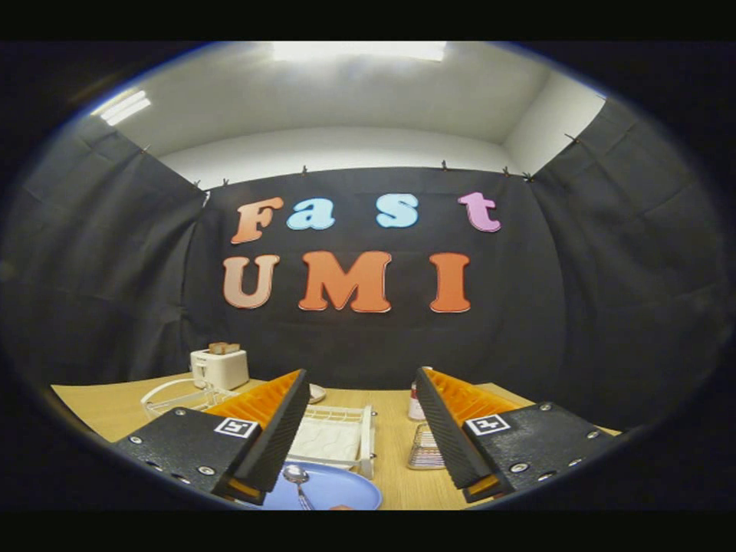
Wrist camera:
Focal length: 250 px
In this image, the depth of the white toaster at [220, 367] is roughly 0.586m.
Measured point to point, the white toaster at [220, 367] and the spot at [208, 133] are 1.965m apart.
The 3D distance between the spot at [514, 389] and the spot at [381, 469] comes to 0.710m.
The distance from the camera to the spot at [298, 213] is 1.028m.
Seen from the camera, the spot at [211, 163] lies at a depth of 1.337m.
